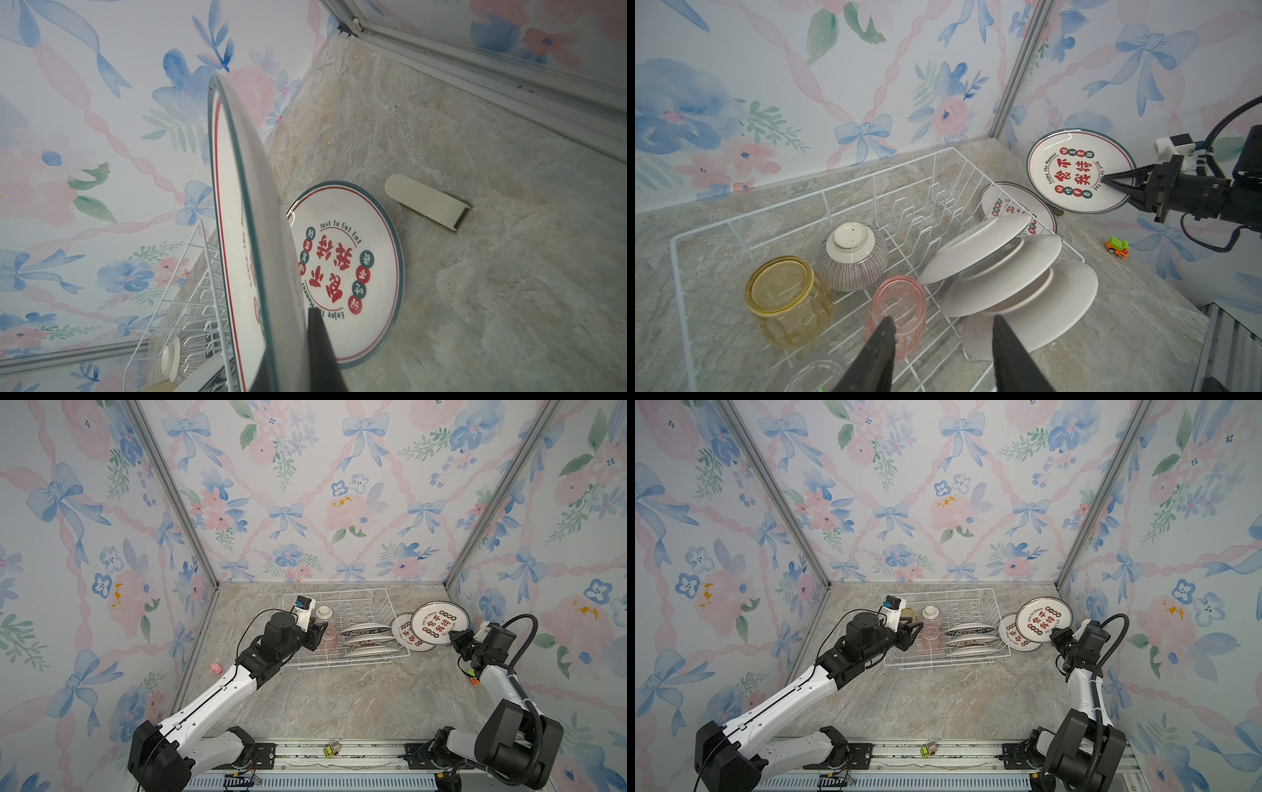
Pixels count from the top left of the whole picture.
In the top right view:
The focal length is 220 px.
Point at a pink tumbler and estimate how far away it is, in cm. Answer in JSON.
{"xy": [900, 305], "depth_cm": 25.5}
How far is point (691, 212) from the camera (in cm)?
38.7
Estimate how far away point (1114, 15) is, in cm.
51.4
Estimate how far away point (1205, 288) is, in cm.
51.9
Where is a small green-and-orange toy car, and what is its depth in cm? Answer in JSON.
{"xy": [1117, 246], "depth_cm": 53.6}
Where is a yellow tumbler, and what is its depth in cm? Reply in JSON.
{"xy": [787, 297], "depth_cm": 23.2}
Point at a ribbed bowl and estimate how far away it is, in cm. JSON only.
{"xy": [852, 255], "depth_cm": 32.0}
